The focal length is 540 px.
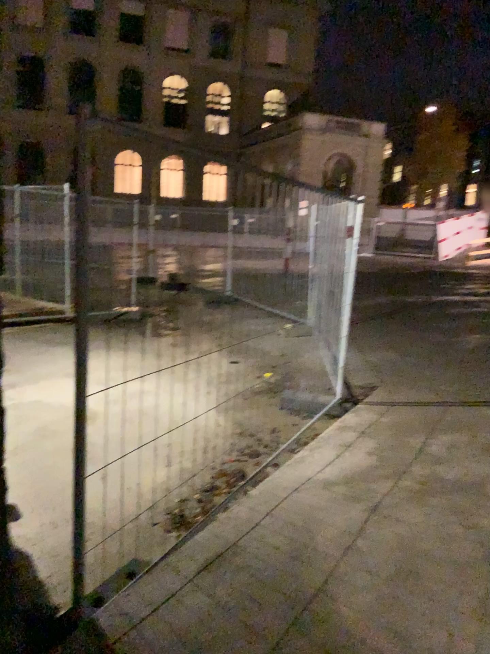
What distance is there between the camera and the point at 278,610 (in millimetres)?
2051

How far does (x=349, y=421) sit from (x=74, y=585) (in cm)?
302

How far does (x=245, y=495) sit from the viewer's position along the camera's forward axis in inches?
120

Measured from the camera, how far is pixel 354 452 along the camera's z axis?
3.86m

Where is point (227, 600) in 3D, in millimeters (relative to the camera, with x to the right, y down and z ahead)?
(-64, 1068, 2074)

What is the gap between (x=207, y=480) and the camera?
11.0 feet

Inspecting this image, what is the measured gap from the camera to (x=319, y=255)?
13.6 feet

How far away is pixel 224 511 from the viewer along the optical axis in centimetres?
286

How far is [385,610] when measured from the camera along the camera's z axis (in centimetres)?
212

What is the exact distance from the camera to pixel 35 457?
12.2 ft

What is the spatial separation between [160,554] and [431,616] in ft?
3.75

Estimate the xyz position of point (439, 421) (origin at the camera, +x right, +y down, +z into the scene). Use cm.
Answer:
(169, 88, 472)

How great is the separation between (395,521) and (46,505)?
6.41 feet

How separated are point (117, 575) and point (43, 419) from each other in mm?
2334

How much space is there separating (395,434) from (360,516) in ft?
5.11

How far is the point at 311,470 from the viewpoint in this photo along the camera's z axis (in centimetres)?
347

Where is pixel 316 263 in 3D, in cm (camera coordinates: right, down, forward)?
(55, -43, 413)
